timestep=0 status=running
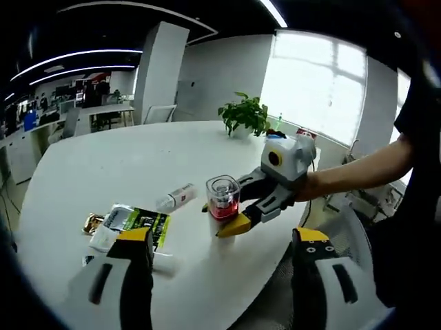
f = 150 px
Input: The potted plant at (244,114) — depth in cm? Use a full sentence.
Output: From the lens, the potted plant at (244,114) is about 93.5 centimeters away.
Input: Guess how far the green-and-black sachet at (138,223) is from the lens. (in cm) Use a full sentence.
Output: In this image, the depth of the green-and-black sachet at (138,223) is roughly 26.6 centimeters.
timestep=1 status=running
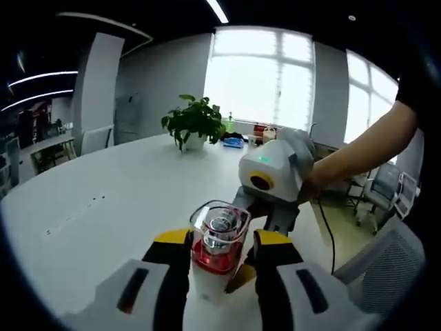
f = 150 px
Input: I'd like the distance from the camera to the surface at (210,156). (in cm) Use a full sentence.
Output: The surface at (210,156) has a depth from the camera of 80.9 centimeters.
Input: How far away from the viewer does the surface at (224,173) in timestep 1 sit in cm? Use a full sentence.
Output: The surface at (224,173) in timestep 1 sits 59.9 centimeters from the camera.
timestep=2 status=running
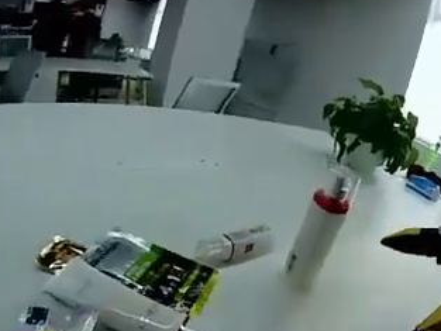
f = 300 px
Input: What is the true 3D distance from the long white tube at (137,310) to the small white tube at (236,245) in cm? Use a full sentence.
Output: Going straight from the long white tube at (137,310) to the small white tube at (236,245) covers 17.3 centimeters.
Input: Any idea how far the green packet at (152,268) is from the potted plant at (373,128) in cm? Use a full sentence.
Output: The potted plant at (373,128) lies at a distance from the green packet at (152,268) of about 86.7 centimeters.
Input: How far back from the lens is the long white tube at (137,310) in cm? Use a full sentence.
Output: The image puts the long white tube at (137,310) at a depth of 24.5 centimeters.
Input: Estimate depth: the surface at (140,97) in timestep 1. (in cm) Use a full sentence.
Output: The surface at (140,97) in timestep 1 has a depth from the camera of 248.3 centimeters.
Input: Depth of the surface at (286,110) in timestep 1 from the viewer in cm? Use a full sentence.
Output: Relative to the camera, the surface at (286,110) in timestep 1 sits at a depth of 200.1 centimeters.
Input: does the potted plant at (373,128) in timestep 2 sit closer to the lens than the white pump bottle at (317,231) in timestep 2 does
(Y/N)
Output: N.
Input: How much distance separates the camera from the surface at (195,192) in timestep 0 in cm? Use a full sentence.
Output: The image puts the surface at (195,192) in timestep 0 at a depth of 41.8 centimeters.
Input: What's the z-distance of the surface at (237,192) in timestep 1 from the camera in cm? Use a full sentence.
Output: The surface at (237,192) in timestep 1 appears at a camera distance of 20.4 centimeters.
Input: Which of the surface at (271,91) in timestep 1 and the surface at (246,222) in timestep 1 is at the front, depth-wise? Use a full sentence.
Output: When the surface at (271,91) in timestep 1 and the surface at (246,222) in timestep 1 are compared by distance to the camera, the closer is the surface at (246,222) in timestep 1.
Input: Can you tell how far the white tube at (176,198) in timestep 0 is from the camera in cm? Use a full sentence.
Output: The white tube at (176,198) in timestep 0 is at a depth of 34.3 centimeters.
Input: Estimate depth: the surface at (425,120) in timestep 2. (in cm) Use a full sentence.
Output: The camera sees the surface at (425,120) in timestep 2 at a depth of 206.6 centimeters.
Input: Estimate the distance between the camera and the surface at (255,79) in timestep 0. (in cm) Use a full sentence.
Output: The distance from the camera to the surface at (255,79) in timestep 0 is 230.3 centimeters.
